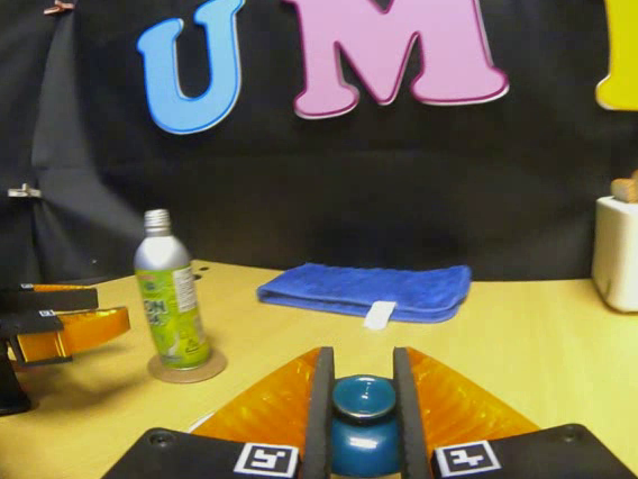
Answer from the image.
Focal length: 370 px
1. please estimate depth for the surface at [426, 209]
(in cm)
66.8
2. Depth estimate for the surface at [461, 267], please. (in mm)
681
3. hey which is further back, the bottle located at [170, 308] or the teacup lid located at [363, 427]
bottle
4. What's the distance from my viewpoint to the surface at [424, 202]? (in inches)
26.2
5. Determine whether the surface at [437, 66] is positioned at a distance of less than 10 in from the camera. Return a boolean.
False
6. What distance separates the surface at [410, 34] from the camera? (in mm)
541
